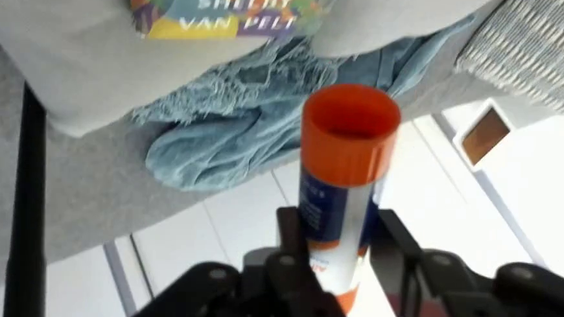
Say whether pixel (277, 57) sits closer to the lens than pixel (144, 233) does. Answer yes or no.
yes
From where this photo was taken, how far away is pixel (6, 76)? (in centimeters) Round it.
59 centimeters
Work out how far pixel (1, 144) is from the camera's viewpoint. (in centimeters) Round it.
70 centimeters
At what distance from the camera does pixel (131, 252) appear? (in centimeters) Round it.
213 centimeters
